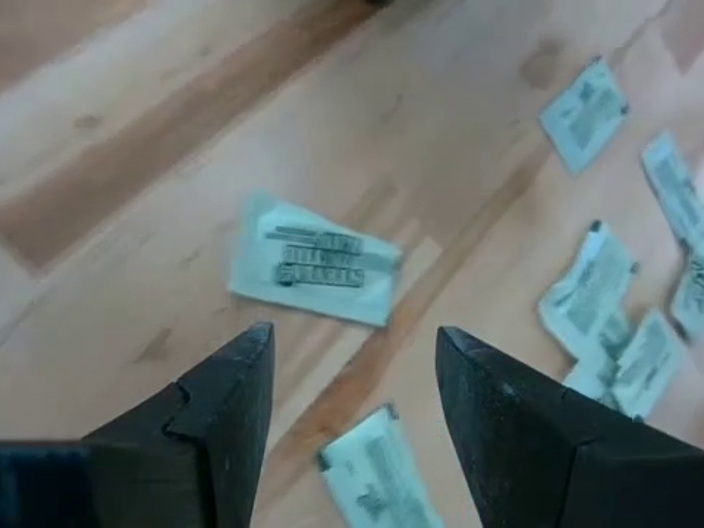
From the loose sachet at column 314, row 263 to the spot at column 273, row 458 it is 0.067 m.
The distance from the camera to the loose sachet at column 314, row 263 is 0.166 m.
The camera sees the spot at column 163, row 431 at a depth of 0.059 m.
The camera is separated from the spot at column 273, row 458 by 0.155 m.
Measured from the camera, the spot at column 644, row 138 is 0.269 m away.
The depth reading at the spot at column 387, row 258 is 0.182 m.
